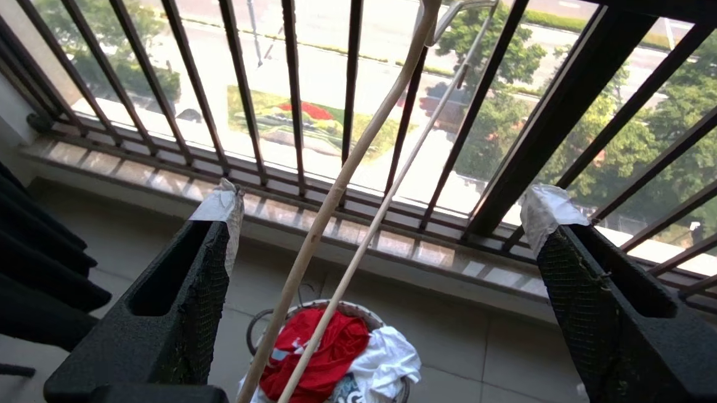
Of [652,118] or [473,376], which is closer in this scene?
[652,118]

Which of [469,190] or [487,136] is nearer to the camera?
[487,136]

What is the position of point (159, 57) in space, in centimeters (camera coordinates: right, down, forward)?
(-46.8, -33.8, 93.5)

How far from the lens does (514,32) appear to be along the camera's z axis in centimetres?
66.1

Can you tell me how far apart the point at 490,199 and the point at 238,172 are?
29.58 inches

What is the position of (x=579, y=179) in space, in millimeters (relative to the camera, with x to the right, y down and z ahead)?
(503, -51, 915)

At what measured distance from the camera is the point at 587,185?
0.930 metres

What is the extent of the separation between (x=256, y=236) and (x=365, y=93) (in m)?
0.737

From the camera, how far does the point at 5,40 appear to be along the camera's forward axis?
3.417ft

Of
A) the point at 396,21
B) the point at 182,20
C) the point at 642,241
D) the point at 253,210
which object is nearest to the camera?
the point at 396,21

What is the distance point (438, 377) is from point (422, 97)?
3.009ft

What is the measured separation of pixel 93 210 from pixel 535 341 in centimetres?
168.2

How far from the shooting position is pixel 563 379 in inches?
51.00

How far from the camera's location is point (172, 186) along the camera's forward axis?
4.187ft

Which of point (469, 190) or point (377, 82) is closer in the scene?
point (377, 82)

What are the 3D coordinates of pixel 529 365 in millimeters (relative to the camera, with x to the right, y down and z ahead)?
(564, 542, 1312)

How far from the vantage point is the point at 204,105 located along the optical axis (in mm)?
1014

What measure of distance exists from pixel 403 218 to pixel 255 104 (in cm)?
52.9

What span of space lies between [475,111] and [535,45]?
16.4cm

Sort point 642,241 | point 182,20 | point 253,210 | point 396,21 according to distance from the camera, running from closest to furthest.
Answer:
point 396,21, point 182,20, point 642,241, point 253,210

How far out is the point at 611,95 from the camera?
28.46 inches

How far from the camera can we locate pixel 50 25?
3.150ft

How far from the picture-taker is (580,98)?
2.352ft
